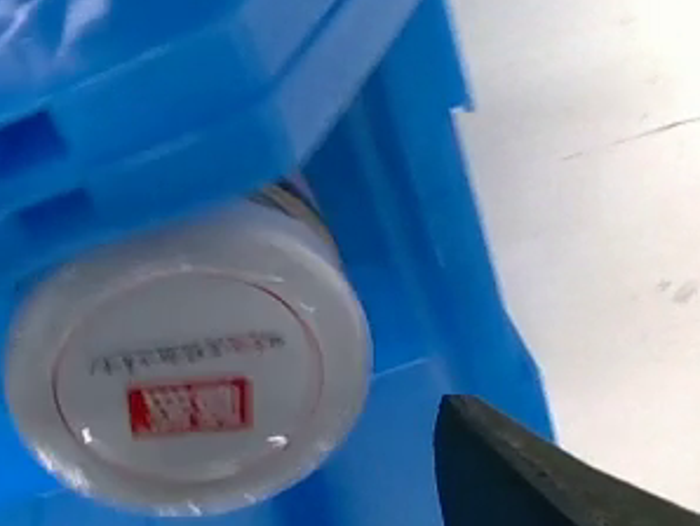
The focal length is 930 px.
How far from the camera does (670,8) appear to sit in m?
0.242

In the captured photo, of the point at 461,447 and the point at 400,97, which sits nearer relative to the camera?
the point at 461,447

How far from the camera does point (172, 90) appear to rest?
0.368 feet

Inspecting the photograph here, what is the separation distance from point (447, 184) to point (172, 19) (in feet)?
0.292

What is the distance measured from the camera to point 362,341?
0.511 ft

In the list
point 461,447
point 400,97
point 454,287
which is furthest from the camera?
point 454,287

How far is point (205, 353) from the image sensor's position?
0.147 m

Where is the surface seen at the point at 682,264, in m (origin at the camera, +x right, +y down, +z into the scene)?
(0.095, 0.001, 0.283)

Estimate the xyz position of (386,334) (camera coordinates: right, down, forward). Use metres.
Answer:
(0.010, 0.021, 0.272)

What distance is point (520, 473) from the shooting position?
0.366ft

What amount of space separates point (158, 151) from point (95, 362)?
45 mm

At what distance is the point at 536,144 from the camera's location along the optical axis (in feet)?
0.833

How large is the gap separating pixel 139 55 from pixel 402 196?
98mm

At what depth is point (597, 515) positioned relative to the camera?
9.6 cm

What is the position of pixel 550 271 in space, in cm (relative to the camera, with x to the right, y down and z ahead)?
(5.6, 0.3, 27.6)

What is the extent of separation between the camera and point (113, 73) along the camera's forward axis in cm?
11.0

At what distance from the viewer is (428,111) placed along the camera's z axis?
18.4 cm

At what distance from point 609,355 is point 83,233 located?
0.699ft

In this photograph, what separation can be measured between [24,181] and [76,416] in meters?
0.050

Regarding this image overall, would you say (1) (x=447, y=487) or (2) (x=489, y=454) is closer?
(2) (x=489, y=454)

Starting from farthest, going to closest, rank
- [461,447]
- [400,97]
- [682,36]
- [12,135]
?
[682,36]
[400,97]
[461,447]
[12,135]

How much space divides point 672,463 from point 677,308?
2.56 inches
